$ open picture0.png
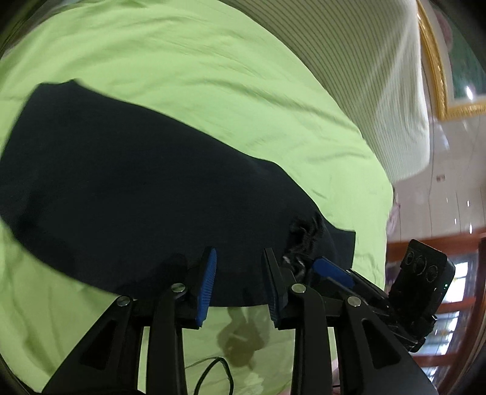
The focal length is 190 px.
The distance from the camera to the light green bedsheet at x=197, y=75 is 6.9 in.
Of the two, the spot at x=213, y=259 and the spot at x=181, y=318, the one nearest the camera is the spot at x=181, y=318.
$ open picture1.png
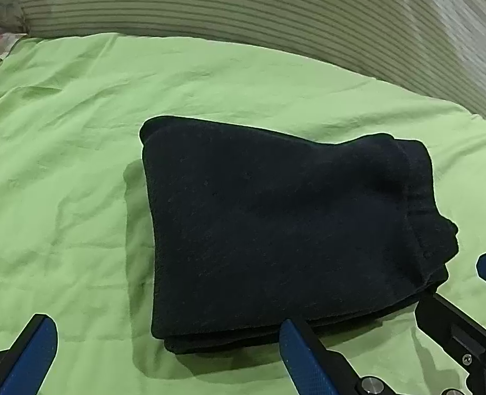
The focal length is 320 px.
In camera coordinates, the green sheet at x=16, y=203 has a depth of 8.3 in.
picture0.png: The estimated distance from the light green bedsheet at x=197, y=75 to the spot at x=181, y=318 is 8.9 in.
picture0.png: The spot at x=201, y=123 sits 7.0 in from the camera.
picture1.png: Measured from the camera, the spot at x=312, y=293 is 6.9 in away.
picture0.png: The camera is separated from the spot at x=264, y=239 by 7.8 in.
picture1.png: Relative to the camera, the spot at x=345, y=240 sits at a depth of 7.9 in.
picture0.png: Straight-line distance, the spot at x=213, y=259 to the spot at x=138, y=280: 2.7 in.
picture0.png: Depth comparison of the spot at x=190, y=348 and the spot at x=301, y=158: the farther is the spot at x=301, y=158.
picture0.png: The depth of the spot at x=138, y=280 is 4.8 in.
